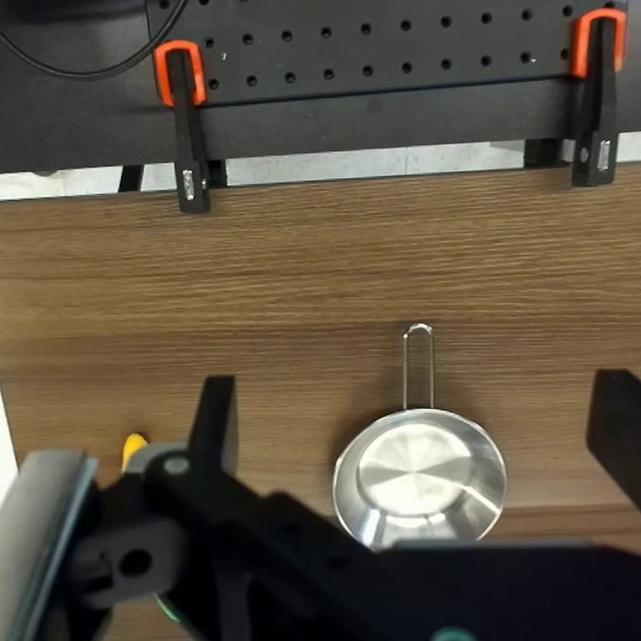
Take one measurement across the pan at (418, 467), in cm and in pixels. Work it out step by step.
Physical span ≈ 12.1 cm
Opposite edges: (373, 422), (506, 492)
Span in the image = sqrt((506 - 373)^2 + (492 - 422)^2) = 150 px
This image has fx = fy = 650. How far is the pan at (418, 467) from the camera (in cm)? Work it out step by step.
Distance from the camera = focal length * physical span / span in the image = 650 * 12.1 / 150 = 52.4 cm
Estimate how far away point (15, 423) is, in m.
0.529
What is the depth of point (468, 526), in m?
0.542
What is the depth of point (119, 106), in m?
0.442
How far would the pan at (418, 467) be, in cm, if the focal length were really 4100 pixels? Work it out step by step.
Distance from the camera = focal length * physical span / span in the image = 4100 * 12.1 / 150 = 330.7 cm
